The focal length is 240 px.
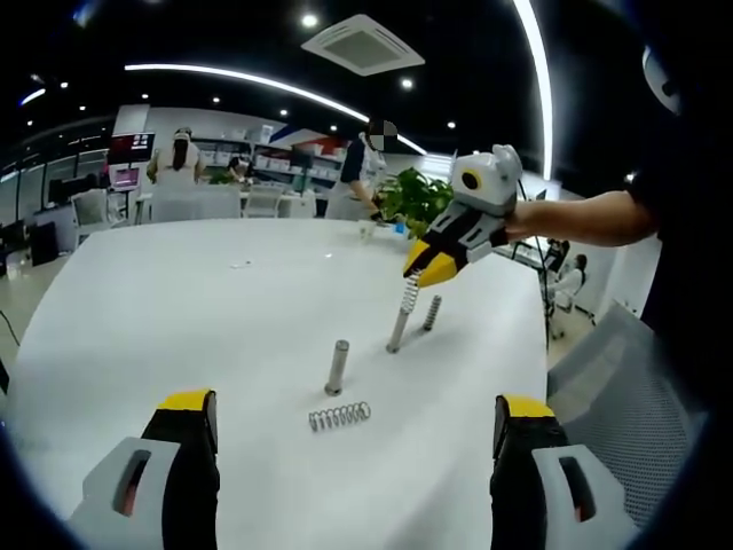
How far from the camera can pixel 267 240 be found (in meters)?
0.706

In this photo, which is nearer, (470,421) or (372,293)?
(470,421)

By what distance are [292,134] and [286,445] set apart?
548.0 cm

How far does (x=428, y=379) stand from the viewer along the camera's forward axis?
0.849 feet

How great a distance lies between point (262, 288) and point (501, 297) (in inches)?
24.33

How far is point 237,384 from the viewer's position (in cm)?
19.3

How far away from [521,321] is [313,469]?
1.772ft

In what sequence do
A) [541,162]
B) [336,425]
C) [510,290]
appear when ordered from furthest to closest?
[541,162], [510,290], [336,425]

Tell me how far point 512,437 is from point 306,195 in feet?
12.565

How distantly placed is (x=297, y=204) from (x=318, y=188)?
1.909m

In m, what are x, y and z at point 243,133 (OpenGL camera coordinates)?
(-2.283, 2.869, -3.553)

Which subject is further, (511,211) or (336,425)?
(511,211)

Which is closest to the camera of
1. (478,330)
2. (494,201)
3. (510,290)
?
(494,201)

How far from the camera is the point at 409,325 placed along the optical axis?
37.4cm

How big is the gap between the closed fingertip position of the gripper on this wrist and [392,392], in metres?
0.130

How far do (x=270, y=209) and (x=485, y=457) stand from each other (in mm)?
3088

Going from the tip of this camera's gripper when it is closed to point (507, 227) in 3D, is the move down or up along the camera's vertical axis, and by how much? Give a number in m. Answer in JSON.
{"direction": "up", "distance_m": 0.128}

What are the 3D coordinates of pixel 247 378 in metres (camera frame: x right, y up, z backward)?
(-0.112, -0.092, -0.205)

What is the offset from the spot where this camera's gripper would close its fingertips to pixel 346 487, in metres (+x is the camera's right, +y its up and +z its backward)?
(-0.015, -0.085, -0.010)

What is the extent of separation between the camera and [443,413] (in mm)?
210

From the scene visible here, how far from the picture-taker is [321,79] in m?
2.976

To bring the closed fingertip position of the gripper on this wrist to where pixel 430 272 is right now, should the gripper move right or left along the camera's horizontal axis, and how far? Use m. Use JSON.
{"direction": "right", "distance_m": 0.067}

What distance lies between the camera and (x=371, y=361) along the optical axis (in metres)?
0.275

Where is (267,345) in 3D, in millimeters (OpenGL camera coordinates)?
(-111, -71, -260)

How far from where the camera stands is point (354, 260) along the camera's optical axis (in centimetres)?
66.2

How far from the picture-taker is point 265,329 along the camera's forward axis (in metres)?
0.287

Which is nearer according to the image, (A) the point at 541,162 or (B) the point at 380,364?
(B) the point at 380,364
